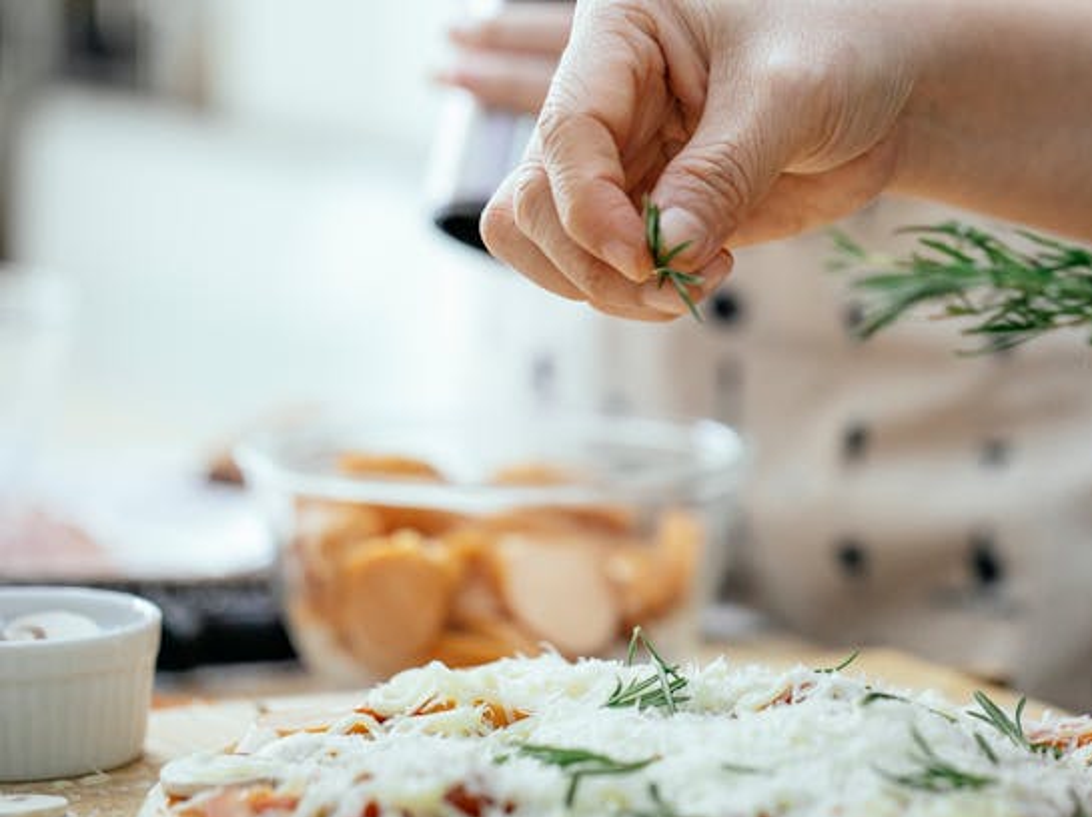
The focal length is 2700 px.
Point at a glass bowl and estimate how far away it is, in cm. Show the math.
Pixel: (491, 533)
Edges: (279, 545), (728, 521)
Size in the image = sqrt((728 - 279)^2 + (545 - 521)^2) = 450 px
Real size ≈ 16.8 cm
Depth = focal length * real size / size in the image = 2700 * 16.8 / 450 = 100.8 cm
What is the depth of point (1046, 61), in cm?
85.2
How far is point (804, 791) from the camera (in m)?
0.676
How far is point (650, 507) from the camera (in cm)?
103.6
